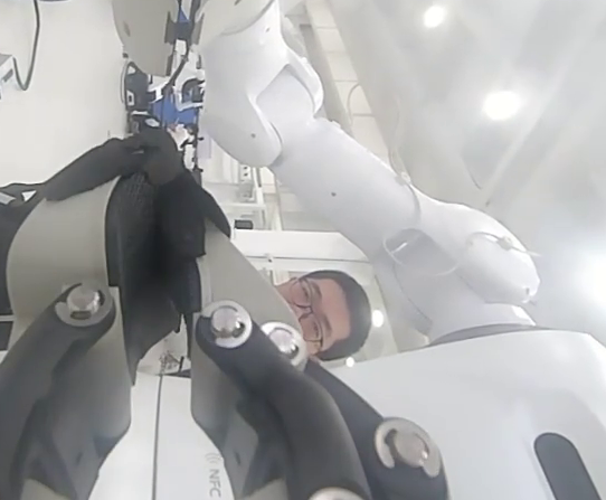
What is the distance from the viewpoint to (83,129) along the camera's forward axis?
136.17 inches

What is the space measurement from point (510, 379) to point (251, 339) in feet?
1.25

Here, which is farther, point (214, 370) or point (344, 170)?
point (344, 170)

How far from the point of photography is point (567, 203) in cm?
441.6

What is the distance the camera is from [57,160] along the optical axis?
291.7 centimetres

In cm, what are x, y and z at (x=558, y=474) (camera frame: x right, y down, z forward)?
(15.0, 13.9, 39.4)

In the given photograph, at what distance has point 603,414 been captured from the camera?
414 mm

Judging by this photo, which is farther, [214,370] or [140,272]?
[140,272]

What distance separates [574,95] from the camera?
13.870 feet

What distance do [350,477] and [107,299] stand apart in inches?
1.97

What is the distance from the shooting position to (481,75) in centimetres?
493.6

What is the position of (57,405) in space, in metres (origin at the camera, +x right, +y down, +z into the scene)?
(-0.041, 0.026, 0.077)

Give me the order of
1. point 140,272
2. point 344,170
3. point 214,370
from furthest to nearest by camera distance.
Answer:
point 344,170 > point 140,272 > point 214,370

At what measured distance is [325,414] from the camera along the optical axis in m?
0.08

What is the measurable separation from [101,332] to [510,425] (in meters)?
0.38

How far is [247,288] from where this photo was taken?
0.11m

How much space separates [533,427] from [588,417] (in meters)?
0.03

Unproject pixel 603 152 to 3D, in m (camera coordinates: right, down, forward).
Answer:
(1.967, -0.728, 4.120)

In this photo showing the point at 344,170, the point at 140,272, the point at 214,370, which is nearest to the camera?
the point at 214,370

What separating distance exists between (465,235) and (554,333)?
0.12 m

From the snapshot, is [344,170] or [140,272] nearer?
[140,272]

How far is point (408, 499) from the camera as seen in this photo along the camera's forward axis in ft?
0.25
